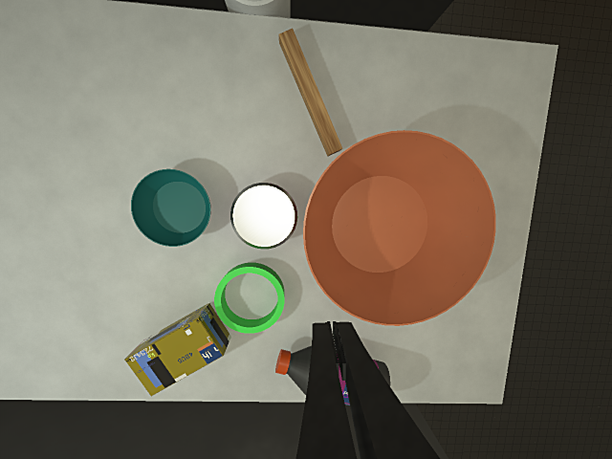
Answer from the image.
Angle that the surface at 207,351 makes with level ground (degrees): 0°
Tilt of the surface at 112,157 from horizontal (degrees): 0°
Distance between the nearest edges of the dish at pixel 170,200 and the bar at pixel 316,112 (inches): 6.4 in
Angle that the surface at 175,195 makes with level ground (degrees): 0°
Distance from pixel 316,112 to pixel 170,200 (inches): 8.7 in
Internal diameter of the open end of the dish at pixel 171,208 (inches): 3.7 in
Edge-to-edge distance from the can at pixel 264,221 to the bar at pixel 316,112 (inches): 2.9 in
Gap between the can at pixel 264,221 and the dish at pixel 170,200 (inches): 0.9 in
